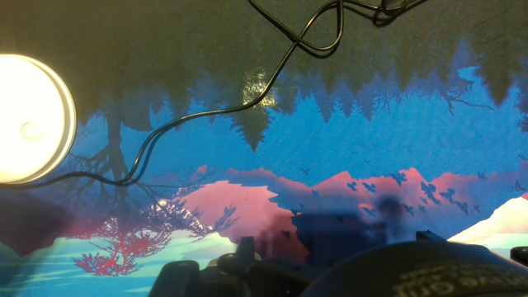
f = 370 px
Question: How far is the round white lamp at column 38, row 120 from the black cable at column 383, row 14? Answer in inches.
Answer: Around 15.5 inches

